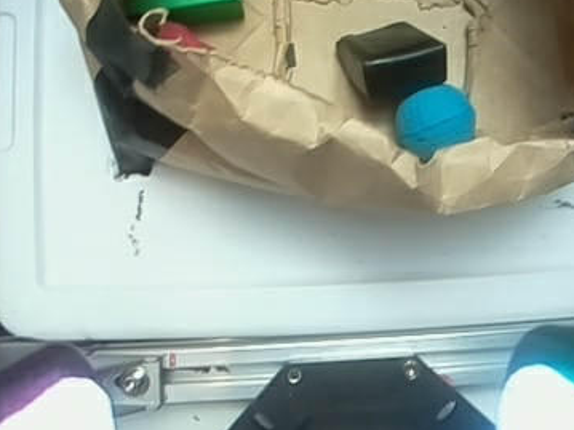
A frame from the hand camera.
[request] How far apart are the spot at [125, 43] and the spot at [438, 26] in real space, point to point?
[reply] approximately 19.0 cm
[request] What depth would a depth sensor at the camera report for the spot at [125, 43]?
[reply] approximately 19.8 cm
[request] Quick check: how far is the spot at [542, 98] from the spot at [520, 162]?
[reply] approximately 12.2 cm
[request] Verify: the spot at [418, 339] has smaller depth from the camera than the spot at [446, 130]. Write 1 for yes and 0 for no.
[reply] 0
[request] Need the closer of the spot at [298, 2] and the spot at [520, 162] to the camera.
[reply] the spot at [520, 162]
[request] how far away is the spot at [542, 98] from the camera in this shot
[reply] approximately 29.5 cm
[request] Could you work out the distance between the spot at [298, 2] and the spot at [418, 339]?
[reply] approximately 21.1 cm
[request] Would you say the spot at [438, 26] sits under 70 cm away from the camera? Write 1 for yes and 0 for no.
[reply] 1
